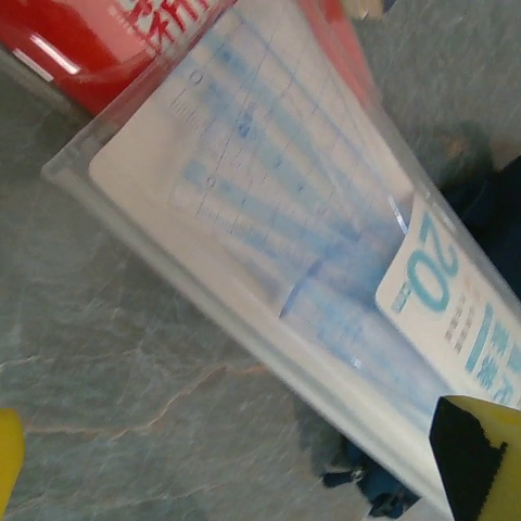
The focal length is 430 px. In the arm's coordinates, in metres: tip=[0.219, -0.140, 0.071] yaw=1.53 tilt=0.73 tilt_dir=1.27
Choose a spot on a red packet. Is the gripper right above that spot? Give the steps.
Red packet: pixel (96, 33)
Where the gripper would land: (93, 286)
Gap right in the image ~ 0.013 m
Gap up in the image ~ 0.070 m
Image right, in the arm's axes = (cos(yaw), sin(yaw)) = (cos(1.53), sin(1.53)) = (0.041, 0.999)
Image up, in the arm's axes = (-sin(yaw), cos(yaw)) = (-0.999, 0.041)
Move = gap right * image right + gap up * image up = 0.013 * (0.041, 0.999) + 0.070 * (-0.999, 0.041) = (-0.069, 0.016) m
Goal = tip + move = (0.219, -0.140) + (-0.069, 0.016) = (0.150, -0.124) m
Distance to move = sqrt((-0.069)**2 + 0.016**2) = 0.071 m
Lined up (within 0.02 m)? 0.071 >= 0.02, so no
